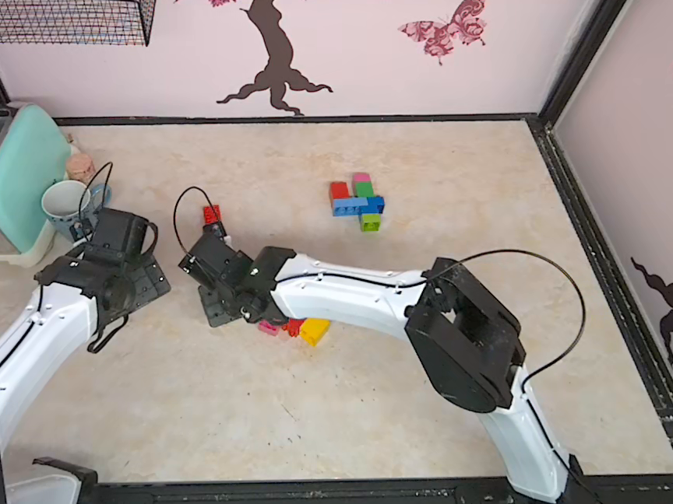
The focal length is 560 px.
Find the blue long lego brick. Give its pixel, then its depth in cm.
(358, 205), 105.6 cm
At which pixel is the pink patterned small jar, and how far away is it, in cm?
(80, 167), 101.1 cm
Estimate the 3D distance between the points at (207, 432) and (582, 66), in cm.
99.1
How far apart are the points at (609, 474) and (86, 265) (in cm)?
77.6
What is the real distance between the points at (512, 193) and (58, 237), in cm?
87.4
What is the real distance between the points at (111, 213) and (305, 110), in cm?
67.1
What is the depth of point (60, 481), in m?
0.620
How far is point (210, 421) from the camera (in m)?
0.842
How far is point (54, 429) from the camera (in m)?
0.837
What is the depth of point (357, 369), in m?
0.892
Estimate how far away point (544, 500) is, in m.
0.630
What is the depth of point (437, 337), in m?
0.510
